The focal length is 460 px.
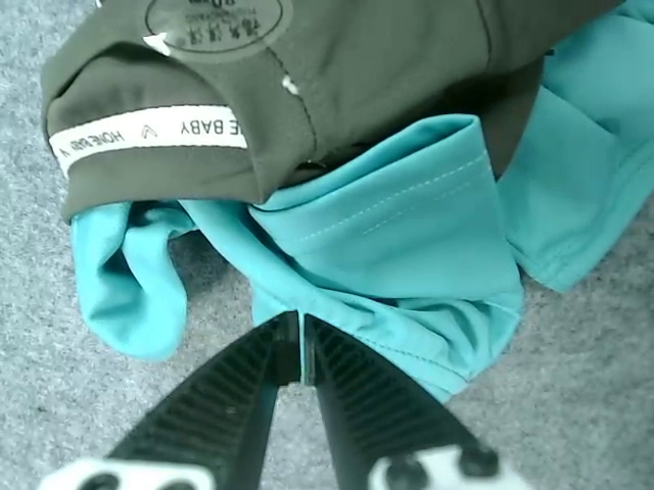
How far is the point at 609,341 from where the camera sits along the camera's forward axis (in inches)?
8.16

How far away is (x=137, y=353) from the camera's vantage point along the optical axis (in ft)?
0.563

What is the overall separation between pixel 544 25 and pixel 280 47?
81mm

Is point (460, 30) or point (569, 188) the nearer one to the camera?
point (460, 30)

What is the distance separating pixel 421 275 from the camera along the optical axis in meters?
0.155

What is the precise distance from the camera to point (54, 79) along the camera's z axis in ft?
0.424

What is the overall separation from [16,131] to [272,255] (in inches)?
5.68

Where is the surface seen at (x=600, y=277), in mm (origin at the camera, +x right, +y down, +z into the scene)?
(119, 13, 200)

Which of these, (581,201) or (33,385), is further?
(33,385)

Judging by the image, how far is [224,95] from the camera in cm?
11.5

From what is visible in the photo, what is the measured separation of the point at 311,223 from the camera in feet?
0.447

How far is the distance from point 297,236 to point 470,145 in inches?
2.20

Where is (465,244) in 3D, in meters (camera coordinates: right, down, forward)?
(0.046, -0.001, 0.150)

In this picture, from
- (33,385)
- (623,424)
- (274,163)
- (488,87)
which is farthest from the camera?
(33,385)

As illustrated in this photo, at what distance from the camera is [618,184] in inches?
7.14

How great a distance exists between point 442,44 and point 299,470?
0.209 meters

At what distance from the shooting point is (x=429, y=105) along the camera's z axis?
0.130 metres

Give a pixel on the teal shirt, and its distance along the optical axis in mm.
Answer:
[409, 265], 151 mm

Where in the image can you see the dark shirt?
[358, 83]
